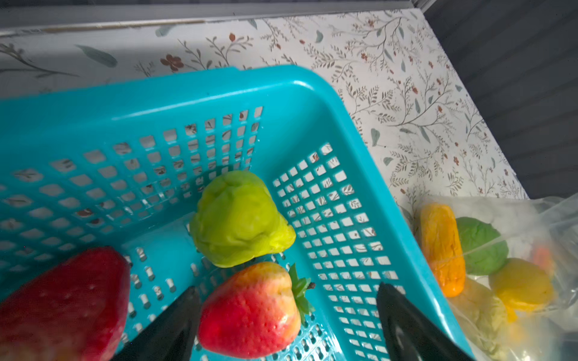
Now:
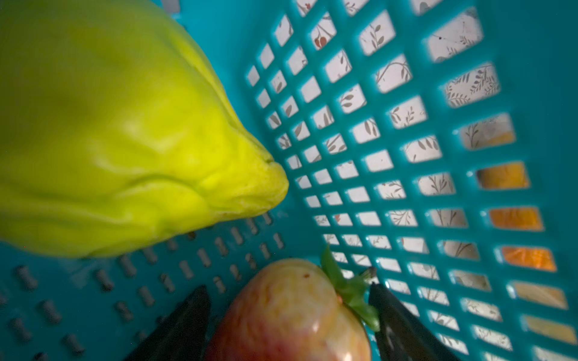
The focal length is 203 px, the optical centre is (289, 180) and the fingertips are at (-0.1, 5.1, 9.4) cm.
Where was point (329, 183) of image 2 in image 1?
[315, 235]
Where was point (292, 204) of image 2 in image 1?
[297, 245]
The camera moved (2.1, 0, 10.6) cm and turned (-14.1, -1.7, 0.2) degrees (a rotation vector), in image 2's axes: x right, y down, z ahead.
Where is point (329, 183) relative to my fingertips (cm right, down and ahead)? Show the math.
Same point in image 1: (315, 235)
Lens distortion: small
With the camera's turn undone = (315, 235) rotated by (14.1, 1.7, -0.2) degrees = (320, 184)
Parallax in x = 320 - 329 = -9 px, too small to triangulate
Depth by eye ≈ 9.1 cm
Right of the camera = (x - centre x) * depth / focal length = (329 - 289) * 9.1 / 203 = 1.8 cm
Down from the camera = (y - centre y) * depth / focal length = (183 - 180) * 9.1 / 203 = 0.1 cm
From the fingertips = (right, down, depth) - fingertips = (1.8, 0.1, 9.1) - (-0.1, 5.1, 9.4) = (1.9, -5.0, -0.3) cm
Between the fingers? no
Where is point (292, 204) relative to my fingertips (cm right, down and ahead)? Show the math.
Same point in image 1: (297, 245)
Lens distortion: small, but non-square pixels can throw off triangulation
Depth by eye ≈ 11.7 cm
Right of the camera = (x - centre x) * depth / focal length = (292 - 289) * 11.7 / 203 = 0.2 cm
Down from the camera = (y - centre y) * depth / focal length = (204 - 180) * 11.7 / 203 = 1.4 cm
From the fingertips = (right, down, depth) - fingertips = (0.2, 1.4, 11.7) - (-0.1, 5.1, 9.4) = (0.3, -3.7, 2.3) cm
Between the fingers? no
